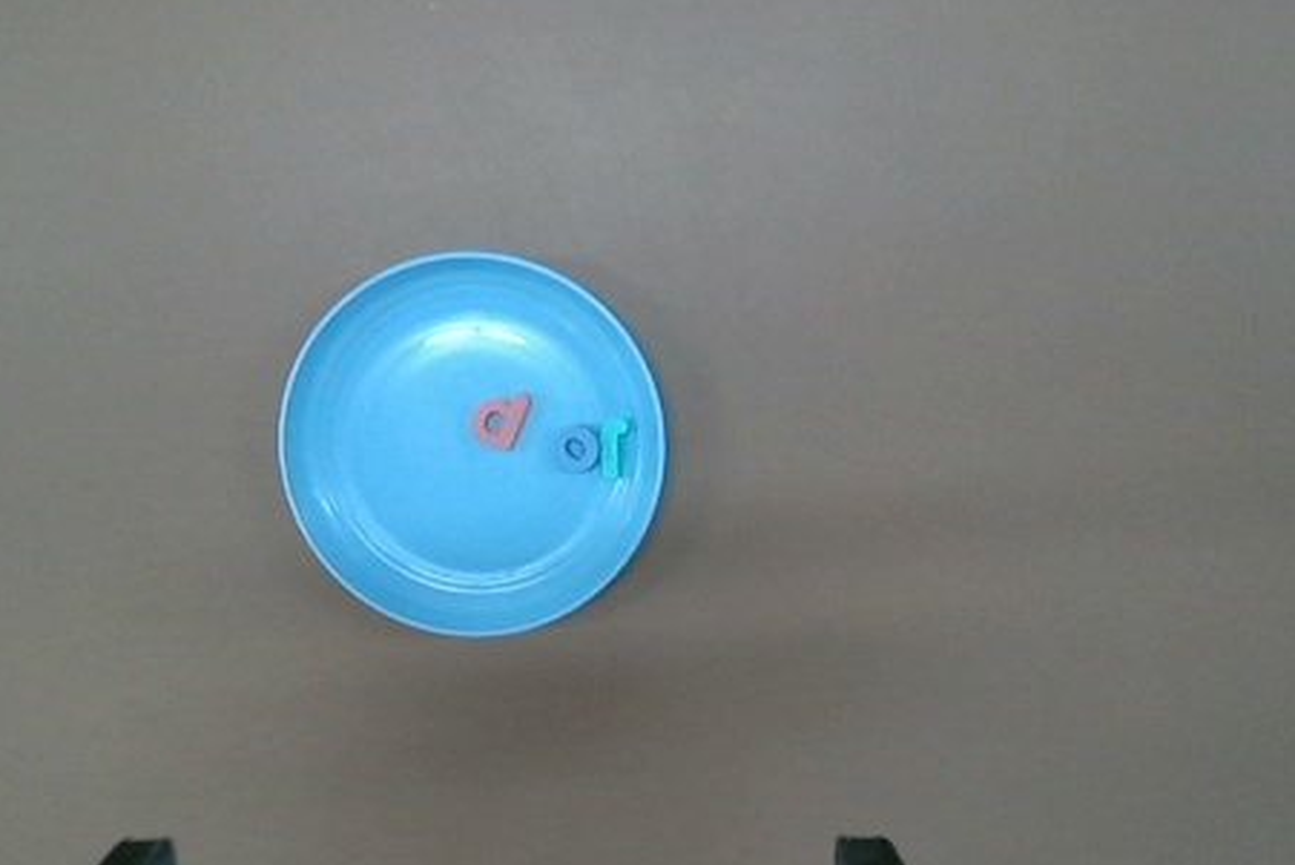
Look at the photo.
Operator: Estimate how far from the lens the blue plate is.
Robot: 580 mm.
Operator: Could you tell me whether the blue plate would fit into a gap 100 mm wide?
Robot: No.
